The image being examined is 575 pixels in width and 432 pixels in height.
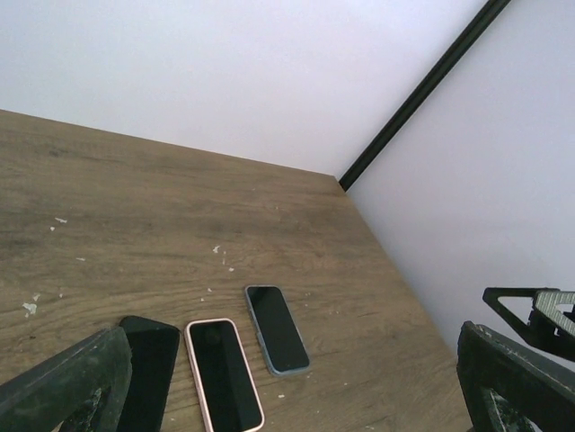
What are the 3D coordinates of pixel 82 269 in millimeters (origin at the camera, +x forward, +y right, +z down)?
(458, -274, 66)

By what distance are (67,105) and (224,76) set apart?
0.284 metres

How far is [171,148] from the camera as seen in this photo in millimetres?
743

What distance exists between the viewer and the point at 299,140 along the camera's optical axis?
2.989 feet

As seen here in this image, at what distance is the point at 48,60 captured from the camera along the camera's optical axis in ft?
1.801

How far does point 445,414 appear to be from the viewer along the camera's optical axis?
633 millimetres

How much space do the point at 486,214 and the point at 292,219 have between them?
440 mm

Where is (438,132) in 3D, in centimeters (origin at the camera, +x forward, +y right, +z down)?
(89.8, 37.9, -22.1)

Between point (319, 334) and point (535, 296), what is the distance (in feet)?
1.245

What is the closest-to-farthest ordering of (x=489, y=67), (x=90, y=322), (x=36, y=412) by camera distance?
(x=36, y=412) → (x=90, y=322) → (x=489, y=67)

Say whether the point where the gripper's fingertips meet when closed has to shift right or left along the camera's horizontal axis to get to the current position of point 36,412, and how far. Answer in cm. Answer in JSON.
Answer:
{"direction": "left", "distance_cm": 4.6}

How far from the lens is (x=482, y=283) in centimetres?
78.6

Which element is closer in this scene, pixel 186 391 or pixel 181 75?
pixel 186 391

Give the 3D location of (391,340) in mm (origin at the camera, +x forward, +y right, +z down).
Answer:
(695, 198, 240)

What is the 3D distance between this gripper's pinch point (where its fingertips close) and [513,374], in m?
0.051

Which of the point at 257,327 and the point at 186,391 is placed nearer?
the point at 186,391

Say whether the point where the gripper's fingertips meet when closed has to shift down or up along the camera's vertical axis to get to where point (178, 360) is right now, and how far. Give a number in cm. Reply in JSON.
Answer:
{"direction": "down", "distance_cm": 14.5}

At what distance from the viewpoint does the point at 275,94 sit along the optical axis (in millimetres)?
770

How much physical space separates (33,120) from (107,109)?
117 mm

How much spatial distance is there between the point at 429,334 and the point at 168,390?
1.927ft

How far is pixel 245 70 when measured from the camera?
698 mm

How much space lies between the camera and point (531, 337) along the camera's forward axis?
35.9cm

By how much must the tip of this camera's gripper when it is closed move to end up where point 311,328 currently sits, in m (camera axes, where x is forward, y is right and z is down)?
(0.510, 0.034, 0.152)

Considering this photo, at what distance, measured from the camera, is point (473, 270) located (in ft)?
2.632

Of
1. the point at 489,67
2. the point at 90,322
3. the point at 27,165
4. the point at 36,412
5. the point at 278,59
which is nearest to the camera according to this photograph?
the point at 36,412

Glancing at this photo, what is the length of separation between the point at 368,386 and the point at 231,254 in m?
0.323

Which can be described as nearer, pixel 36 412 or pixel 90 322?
pixel 36 412
